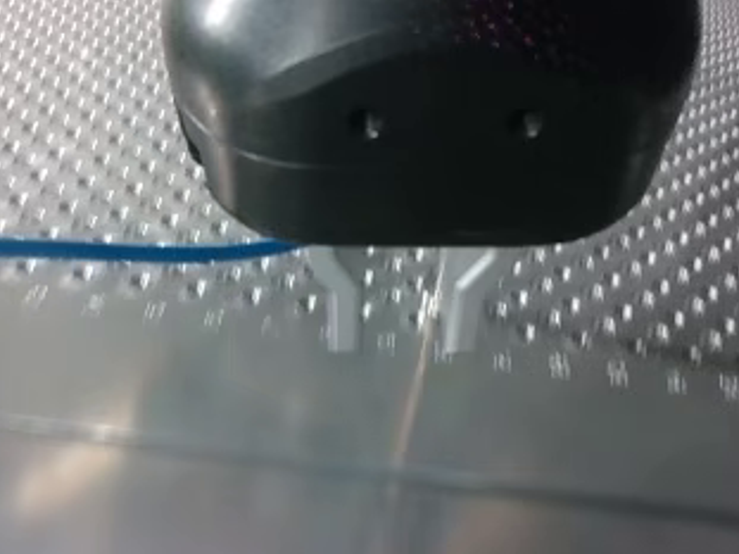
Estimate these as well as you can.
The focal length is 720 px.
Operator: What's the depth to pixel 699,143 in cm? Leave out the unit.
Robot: 42
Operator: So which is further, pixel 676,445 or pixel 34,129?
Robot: pixel 34,129
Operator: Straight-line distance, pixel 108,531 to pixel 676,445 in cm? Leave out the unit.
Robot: 17
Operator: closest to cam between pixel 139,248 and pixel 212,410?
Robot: pixel 212,410
